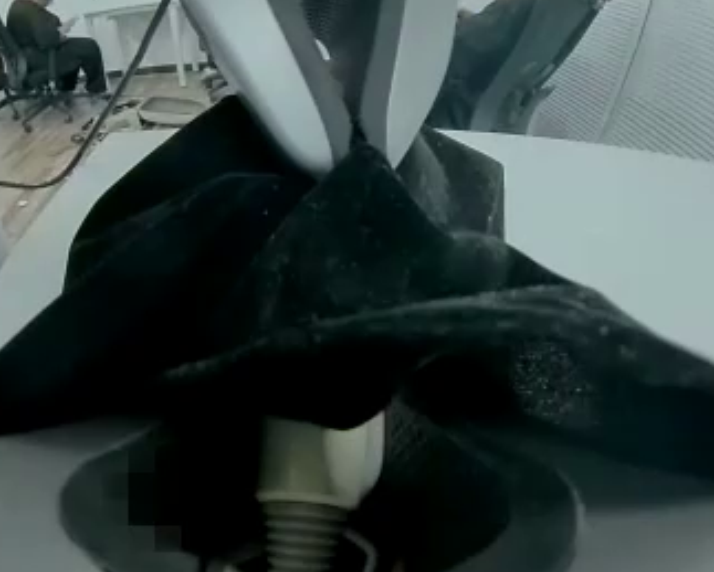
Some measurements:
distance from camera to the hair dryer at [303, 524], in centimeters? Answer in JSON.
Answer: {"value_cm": 8.5}
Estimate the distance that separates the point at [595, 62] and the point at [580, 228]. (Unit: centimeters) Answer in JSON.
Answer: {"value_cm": 135.2}
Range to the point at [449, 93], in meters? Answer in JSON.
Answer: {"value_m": 0.881}
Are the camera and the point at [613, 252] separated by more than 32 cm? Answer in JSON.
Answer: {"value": false}
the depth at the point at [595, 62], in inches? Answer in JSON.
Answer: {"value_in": 39.9}
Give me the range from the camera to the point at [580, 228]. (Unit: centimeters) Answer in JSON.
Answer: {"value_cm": 25.6}
